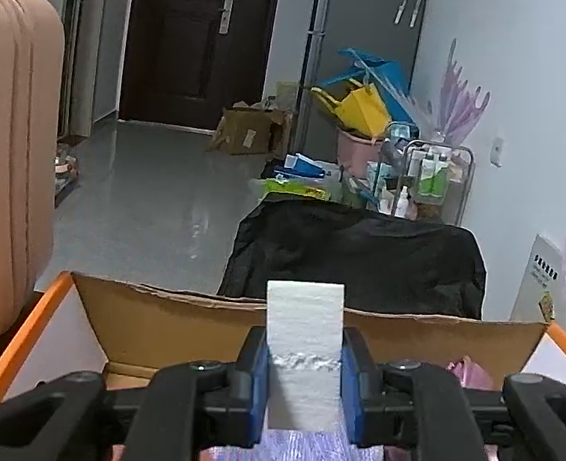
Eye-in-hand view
**What's the distance between the surface at (413, 100) and the surface at (43, 41)? Roughly is fine. Don't use digits.**
Two hundred fifty-two centimetres.

**How distant is the surface at (67, 231) from the surface at (143, 124)? Roughly is fine. Don't use digits.**
Two hundred twenty centimetres.

**Let me know the depth of the surface at (43, 41). Roughly is fine. Don't use digits.**
Thirty-one centimetres.

**Camera-wise, the surface at (67, 231) or the surface at (528, 330), which is closer?**
The surface at (528, 330).

**checking depth order, the surface at (413, 100) or the surface at (59, 441) nearer the camera?**
The surface at (59, 441).

**How much distance separates the camera from the surface at (143, 124)? Roughly is fine. Don't use digits.**
Four hundred thirty-nine centimetres.

**Guess how far the surface at (83, 0) is from the lens. Roughly is fine. Don't use digits.**
Three hundred thirty-three centimetres.

